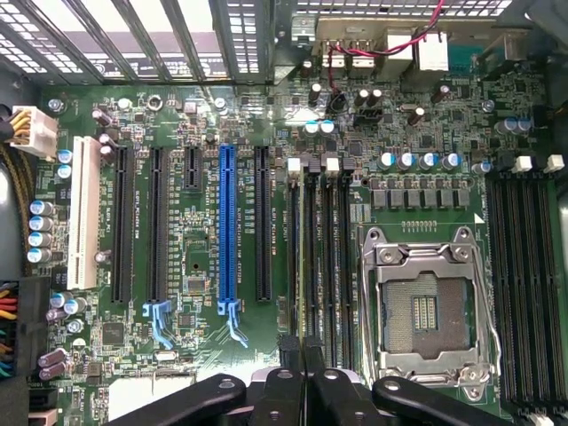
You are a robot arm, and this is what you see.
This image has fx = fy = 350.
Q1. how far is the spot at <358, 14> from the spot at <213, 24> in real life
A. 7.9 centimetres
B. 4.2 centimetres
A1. A.

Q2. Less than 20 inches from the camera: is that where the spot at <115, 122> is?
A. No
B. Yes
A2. B.

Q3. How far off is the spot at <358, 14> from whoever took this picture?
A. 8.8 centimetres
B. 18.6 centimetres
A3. B.

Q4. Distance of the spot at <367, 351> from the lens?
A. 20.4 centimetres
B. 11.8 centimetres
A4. A.

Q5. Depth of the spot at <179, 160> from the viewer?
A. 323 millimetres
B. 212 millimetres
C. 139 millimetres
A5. B.

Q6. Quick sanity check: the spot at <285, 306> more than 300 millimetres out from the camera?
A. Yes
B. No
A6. B.

